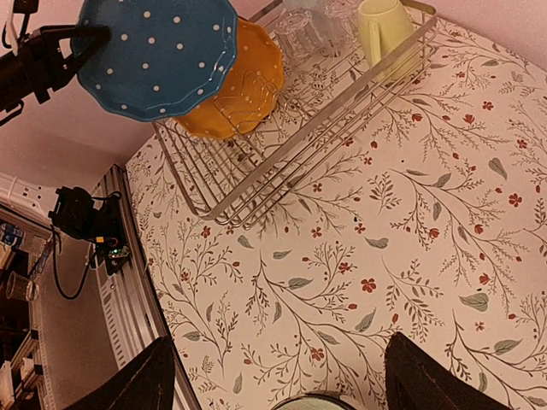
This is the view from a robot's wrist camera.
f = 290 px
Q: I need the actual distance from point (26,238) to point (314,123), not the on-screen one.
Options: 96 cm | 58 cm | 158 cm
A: 96 cm
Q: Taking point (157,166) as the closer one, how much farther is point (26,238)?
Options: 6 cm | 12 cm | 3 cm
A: 12 cm
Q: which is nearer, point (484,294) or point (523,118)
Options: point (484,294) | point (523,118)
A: point (484,294)
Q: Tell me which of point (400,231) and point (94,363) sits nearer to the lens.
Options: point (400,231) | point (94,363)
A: point (400,231)
